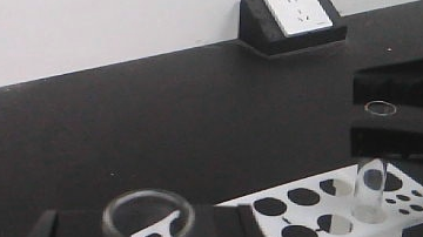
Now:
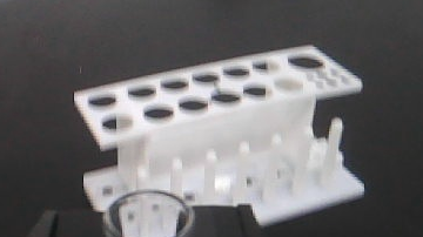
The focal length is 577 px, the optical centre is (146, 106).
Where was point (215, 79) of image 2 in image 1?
[281, 205]
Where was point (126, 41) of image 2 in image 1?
[158, 135]
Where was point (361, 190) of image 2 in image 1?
out of view
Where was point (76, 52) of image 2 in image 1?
[106, 150]
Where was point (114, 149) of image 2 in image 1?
out of view
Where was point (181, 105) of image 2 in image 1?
out of view
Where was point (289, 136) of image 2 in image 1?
out of view
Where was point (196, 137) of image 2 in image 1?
out of view
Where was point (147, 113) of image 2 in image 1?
out of view
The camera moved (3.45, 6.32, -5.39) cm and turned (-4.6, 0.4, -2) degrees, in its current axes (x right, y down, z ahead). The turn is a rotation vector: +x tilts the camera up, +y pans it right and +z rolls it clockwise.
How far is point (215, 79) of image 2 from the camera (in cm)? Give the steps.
Match in image 1: (281, 205)
Lens distortion: small
Without the rotation = (281, 205) rotated by (4.6, -0.4, 2) degrees = (273, 162)
Disparity in y = 162 - 79 = 83 px
Pixels from centre = 162 - 106 = 56 px
Depth = (focal length × move down - pixels from centre × move ahead) / disparity = (577 × 6.32 - 56 × (-5.39)) / 83 = (3646.64 - (-301.84)) / 83 = 3948.48 / 83 = 47.6 cm
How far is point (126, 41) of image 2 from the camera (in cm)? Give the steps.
Match in image 1: (158, 135)
Lens distortion: small
Without the rotation = (158, 135) rotated by (4.6, -0.4, 2) degrees = (154, 89)
Disparity in y = 89 - 41 = 48 px
Pixels from centre = 89 - 106 = -17 px
Depth = (focal length × move down - pixels from centre × move ahead) / disparity = (577 × 6.32 - (-17) × (-5.39)) / 48 = (3646.64 - 91.63) / 48 = 3555.01 / 48 = 74.1 cm
